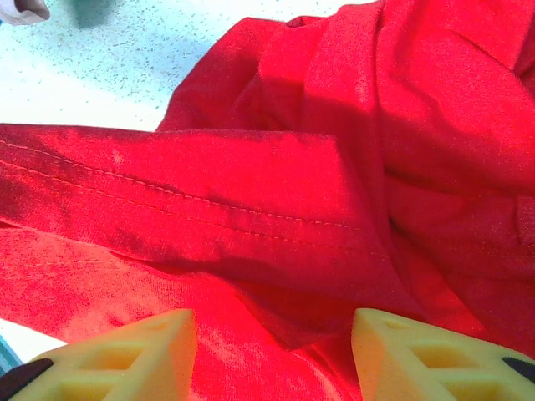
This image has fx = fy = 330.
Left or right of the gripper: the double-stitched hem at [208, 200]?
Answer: Should be left.
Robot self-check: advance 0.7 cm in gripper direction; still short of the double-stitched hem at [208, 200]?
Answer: yes
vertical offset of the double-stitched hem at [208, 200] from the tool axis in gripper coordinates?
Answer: You'd move 3.1 cm up.
